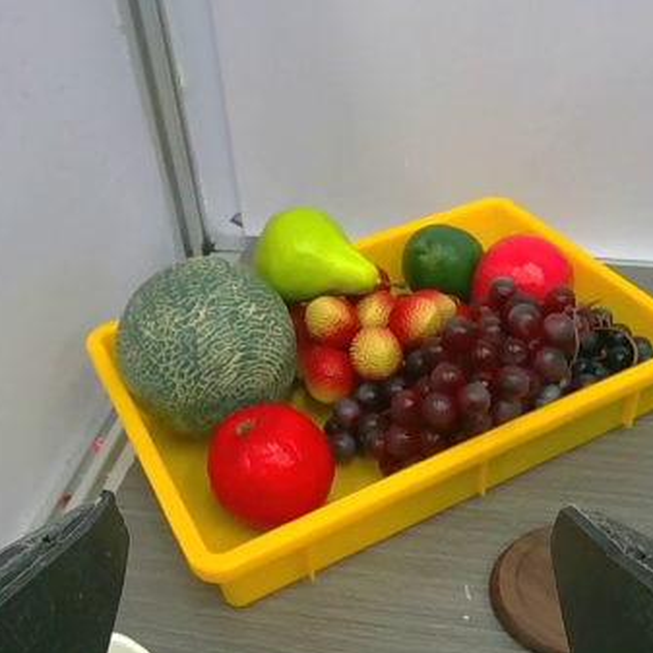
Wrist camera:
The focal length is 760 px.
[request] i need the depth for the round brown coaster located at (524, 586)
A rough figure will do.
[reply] 44 centimeters.
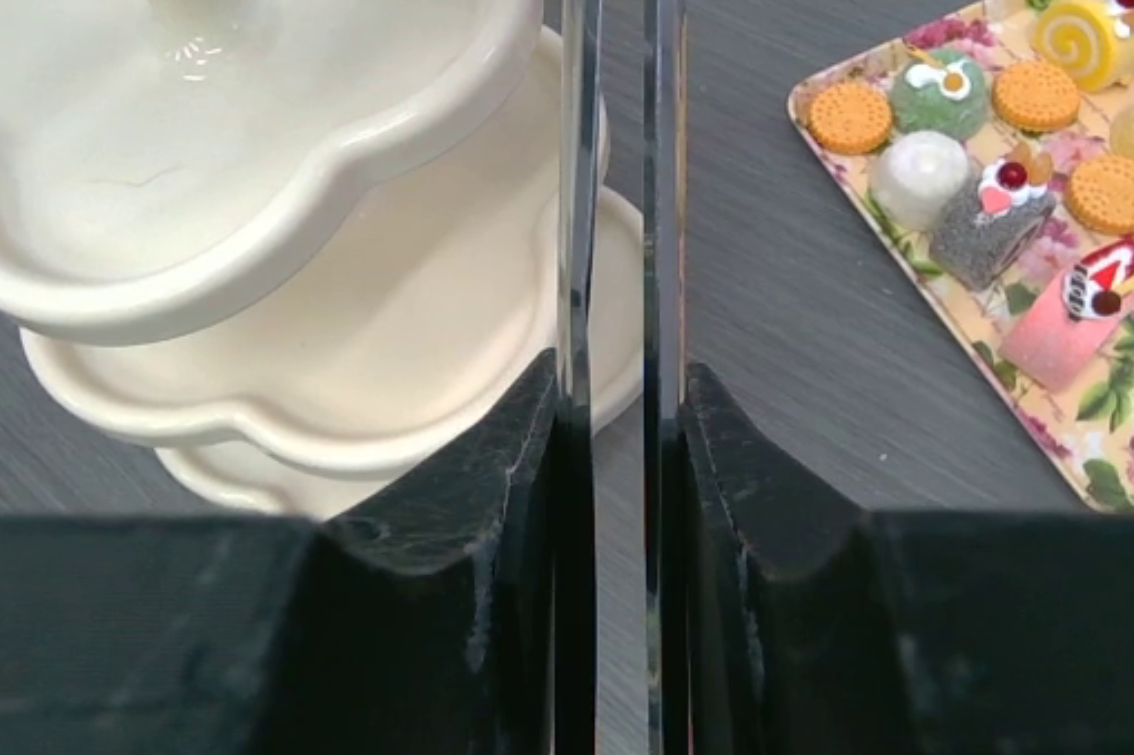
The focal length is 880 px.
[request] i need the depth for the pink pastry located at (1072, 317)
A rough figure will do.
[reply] 39 centimeters.
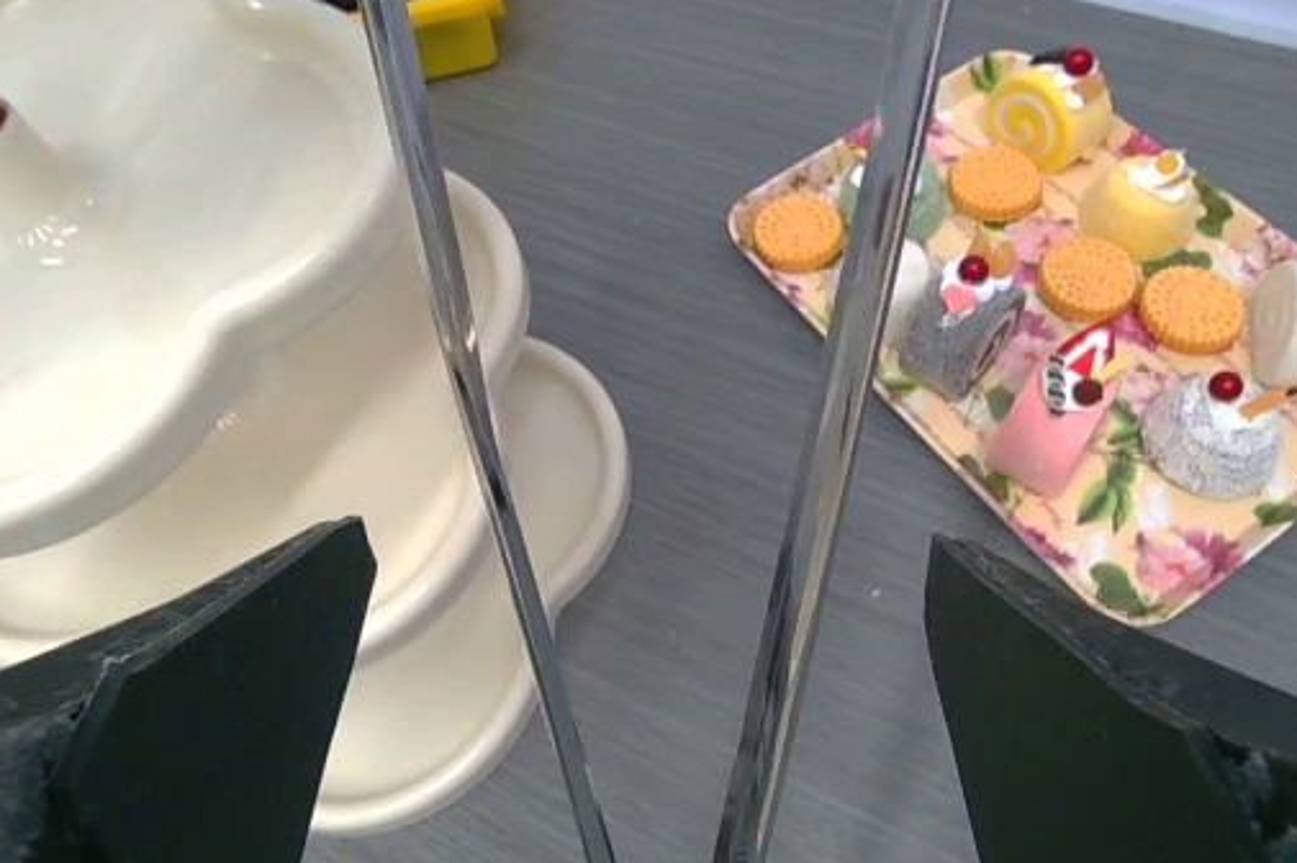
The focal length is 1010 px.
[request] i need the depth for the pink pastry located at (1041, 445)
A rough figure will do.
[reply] 42 centimeters.
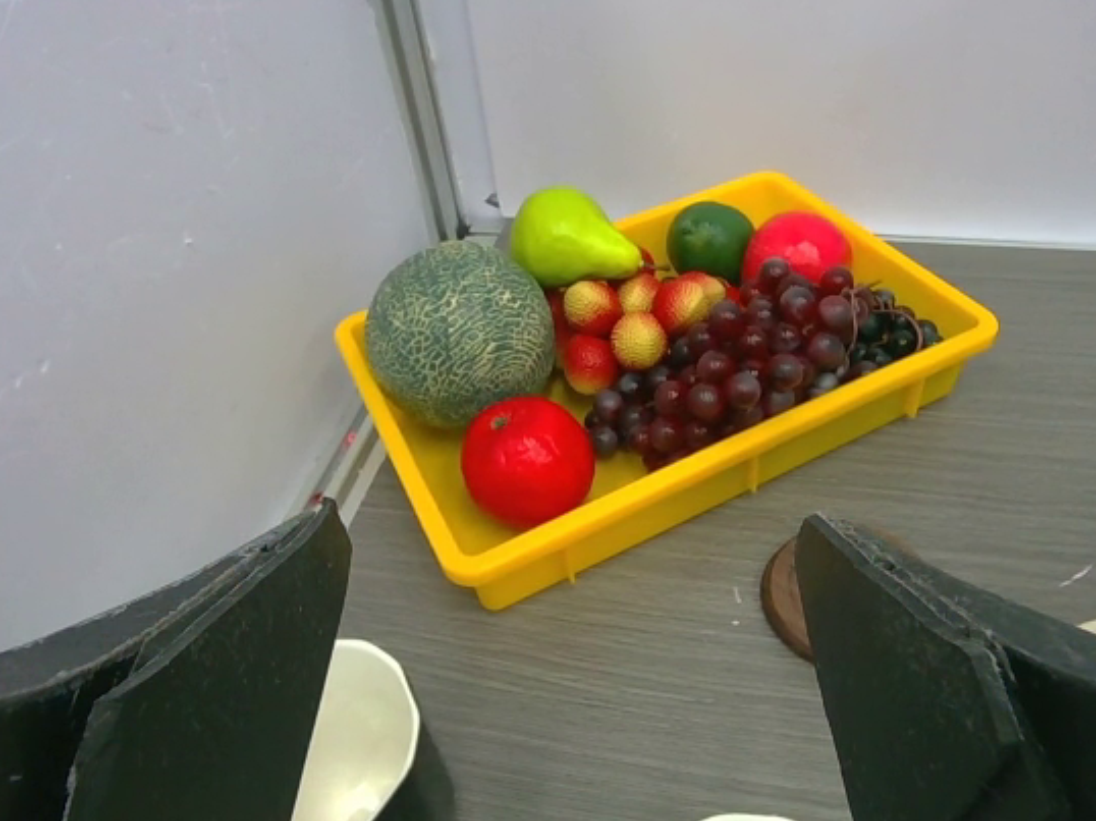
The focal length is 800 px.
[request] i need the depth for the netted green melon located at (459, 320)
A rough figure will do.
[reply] 46 centimeters.
